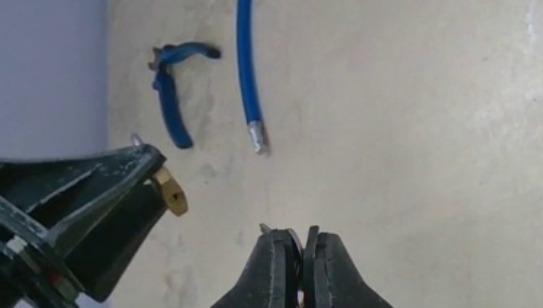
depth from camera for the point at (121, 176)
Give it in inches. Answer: 14.2 inches
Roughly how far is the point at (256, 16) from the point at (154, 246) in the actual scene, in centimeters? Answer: 30.2 centimeters
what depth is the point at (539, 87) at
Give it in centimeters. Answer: 33.6 centimeters
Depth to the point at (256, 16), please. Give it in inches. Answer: 23.4 inches
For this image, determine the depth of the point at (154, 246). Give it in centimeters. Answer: 74.2 centimeters
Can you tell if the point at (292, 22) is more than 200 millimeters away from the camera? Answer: yes
